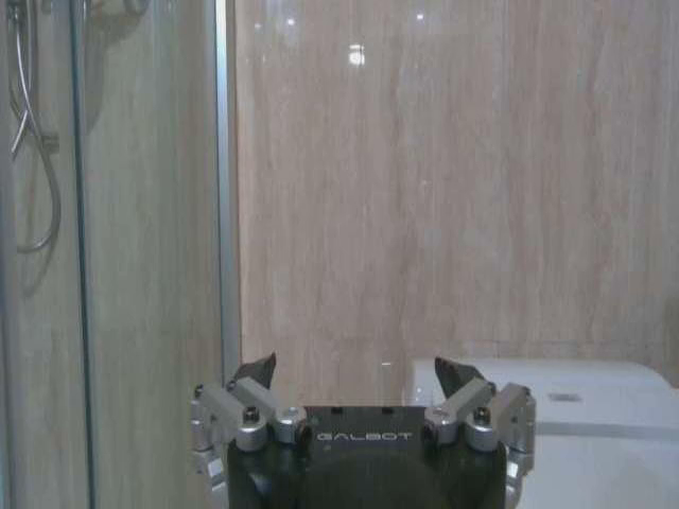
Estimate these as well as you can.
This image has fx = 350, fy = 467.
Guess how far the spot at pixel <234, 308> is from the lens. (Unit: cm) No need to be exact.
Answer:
78 centimeters.
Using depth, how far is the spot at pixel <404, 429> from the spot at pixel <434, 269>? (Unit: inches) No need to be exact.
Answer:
25 inches.
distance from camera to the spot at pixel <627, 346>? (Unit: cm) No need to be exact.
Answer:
72 centimeters.
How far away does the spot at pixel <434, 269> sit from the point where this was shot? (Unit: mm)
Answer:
753 millimeters.
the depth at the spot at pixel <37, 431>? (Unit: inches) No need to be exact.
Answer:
34 inches.
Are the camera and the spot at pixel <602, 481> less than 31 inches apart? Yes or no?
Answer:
Yes.
